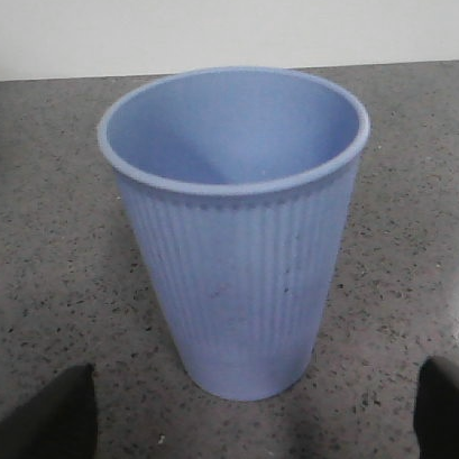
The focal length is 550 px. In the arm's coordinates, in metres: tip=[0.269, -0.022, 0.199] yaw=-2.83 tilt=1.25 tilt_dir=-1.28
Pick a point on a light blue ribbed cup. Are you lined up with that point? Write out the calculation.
Light blue ribbed cup: pixel (235, 159)
Going straight down, the gripper lands: below the picture
Gap right in the picture ≈ -0.010 m
Gap up in the picture ≈ 0.122 m
Picture right, in the arm's axes = (cos(yaw), sin(yaw)) = (cos(-2.83), sin(-2.83)) = (-0.952, -0.307)
Picture up, in the arm's axes = (-sin(yaw), cos(yaw)) = (0.307, -0.952)
Move = gap right × picture right + gap up × picture up = -0.010 × (-0.952, -0.307) + 0.122 × (0.307, -0.952) = (0.047, -0.113) m
Target = tip + move = (0.269, -0.022) + (0.047, -0.113) = (0.316, -0.135) m
Distance to move = √(0.047² + (-0.113)²) = 0.122 m
Lined up (within 0.02 m)? 0.122 ≥ 0.02, so no
